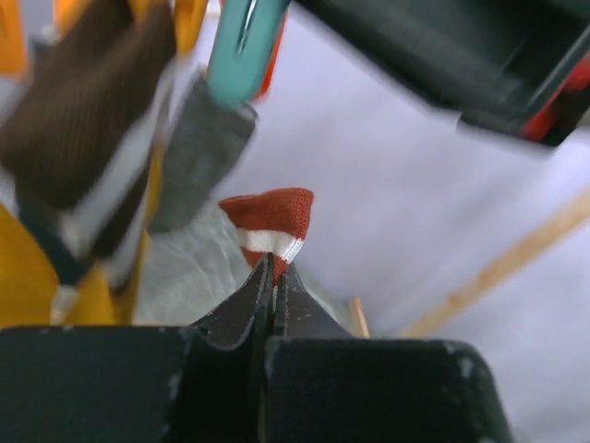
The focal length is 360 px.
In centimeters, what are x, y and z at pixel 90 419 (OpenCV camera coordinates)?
(-1.7, 1.6, 2.9)

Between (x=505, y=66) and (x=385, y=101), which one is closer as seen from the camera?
(x=505, y=66)

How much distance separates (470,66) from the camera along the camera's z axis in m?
0.08

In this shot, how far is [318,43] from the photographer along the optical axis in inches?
22.68

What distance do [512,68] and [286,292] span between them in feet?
0.26

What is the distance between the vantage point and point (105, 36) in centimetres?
8.1

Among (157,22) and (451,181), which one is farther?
(451,181)

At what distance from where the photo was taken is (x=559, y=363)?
1.992 ft

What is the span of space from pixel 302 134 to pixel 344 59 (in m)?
0.15

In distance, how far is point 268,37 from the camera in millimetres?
93

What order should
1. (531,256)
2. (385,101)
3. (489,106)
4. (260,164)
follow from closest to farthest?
(489,106) → (531,256) → (385,101) → (260,164)

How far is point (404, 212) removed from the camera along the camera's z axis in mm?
623

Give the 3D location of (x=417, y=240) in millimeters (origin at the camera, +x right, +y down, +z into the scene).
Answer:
(215, 34, 634)

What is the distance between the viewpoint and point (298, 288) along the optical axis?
10.8 centimetres

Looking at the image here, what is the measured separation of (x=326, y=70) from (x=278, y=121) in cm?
12.9

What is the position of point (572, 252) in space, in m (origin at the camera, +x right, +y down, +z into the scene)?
(0.412, 0.045, 0.530)

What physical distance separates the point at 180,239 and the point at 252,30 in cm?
60.3

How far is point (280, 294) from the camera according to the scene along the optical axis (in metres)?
0.10

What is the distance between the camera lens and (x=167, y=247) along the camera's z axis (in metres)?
0.63

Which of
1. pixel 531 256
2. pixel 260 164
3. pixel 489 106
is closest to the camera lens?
pixel 489 106

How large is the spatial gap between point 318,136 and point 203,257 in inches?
11.73

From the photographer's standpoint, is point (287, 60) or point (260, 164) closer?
point (287, 60)

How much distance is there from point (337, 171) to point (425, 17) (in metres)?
0.57
